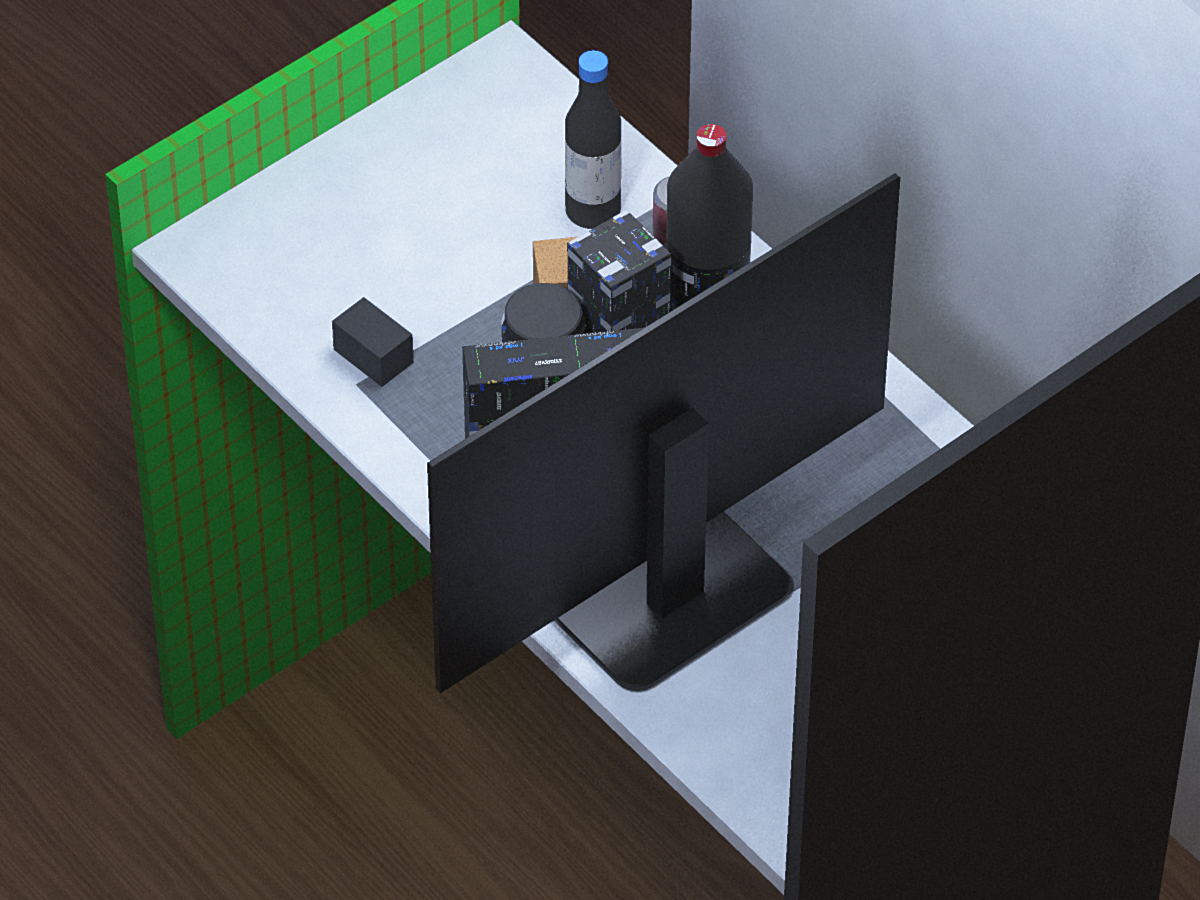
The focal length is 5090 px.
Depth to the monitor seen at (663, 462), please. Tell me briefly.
That's 4.93 m.
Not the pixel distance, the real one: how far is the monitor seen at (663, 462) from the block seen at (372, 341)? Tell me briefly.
That's roughly 0.49 m.
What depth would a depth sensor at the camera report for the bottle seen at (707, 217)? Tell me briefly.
5.16 m or so.
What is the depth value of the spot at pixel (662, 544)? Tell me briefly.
Looks like 5.03 m.
